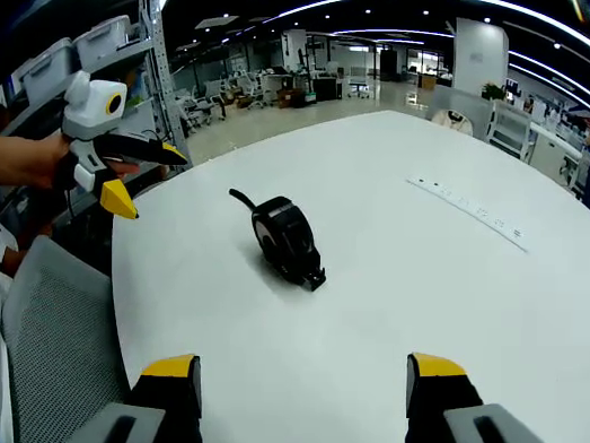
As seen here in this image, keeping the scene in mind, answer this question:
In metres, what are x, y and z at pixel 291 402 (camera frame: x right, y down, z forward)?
(-0.005, 0.165, 0.173)

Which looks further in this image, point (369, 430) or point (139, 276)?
point (139, 276)

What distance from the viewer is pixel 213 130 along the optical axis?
377.0cm

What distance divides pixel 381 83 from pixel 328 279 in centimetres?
658.9

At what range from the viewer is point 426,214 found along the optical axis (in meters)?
0.365

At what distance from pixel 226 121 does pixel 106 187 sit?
4559 mm

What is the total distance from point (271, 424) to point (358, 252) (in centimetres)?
23.6

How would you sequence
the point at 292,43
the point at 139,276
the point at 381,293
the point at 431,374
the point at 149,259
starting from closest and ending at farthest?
the point at 431,374, the point at 381,293, the point at 139,276, the point at 149,259, the point at 292,43

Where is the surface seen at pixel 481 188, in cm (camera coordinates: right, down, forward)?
(42.3, -8.9, 42.4)

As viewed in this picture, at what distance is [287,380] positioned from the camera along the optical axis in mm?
191

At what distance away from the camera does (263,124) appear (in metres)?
3.536

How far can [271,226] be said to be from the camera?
0.257 metres

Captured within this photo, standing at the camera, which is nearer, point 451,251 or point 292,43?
point 451,251

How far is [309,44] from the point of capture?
190.00 inches

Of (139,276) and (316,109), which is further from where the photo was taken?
(316,109)

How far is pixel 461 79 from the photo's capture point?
11.903 ft

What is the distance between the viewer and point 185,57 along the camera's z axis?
14.519ft

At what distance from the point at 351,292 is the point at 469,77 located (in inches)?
229.76

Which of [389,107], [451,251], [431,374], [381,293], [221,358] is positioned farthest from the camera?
[389,107]

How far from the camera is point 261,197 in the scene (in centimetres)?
44.9

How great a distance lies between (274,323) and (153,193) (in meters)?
0.489

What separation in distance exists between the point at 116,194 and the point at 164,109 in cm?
106.1

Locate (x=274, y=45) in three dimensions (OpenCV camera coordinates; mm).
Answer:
(-598, -4719, 5119)
